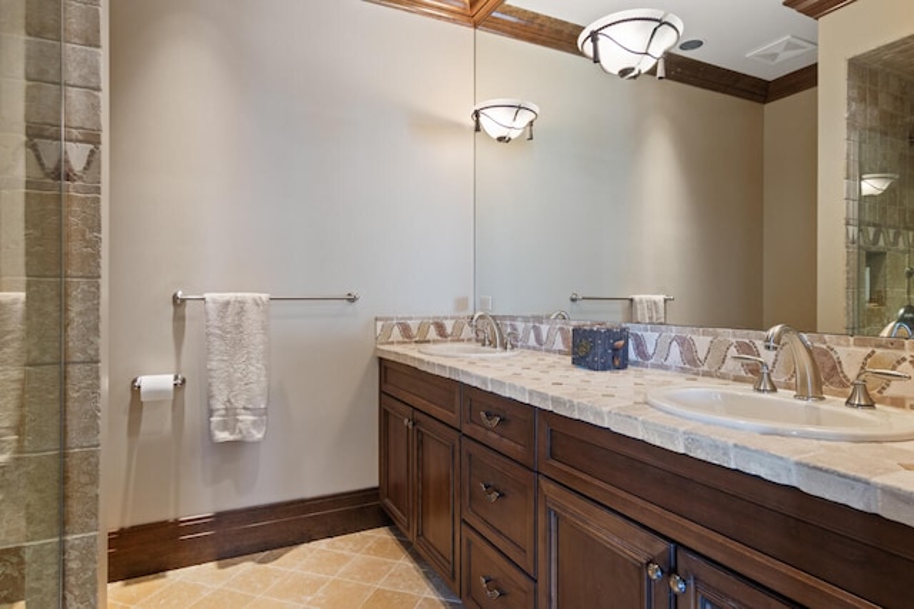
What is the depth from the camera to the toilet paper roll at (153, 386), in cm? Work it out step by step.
Edges: (136, 384), (174, 384)
Real size across the line of sight: about 14.2 cm
Size in the image = 174 - 136 = 38 px
Focal length: about 490 px
Depth = focal length * real size / size in the image = 490 * 14.2 / 38 = 183.1 cm
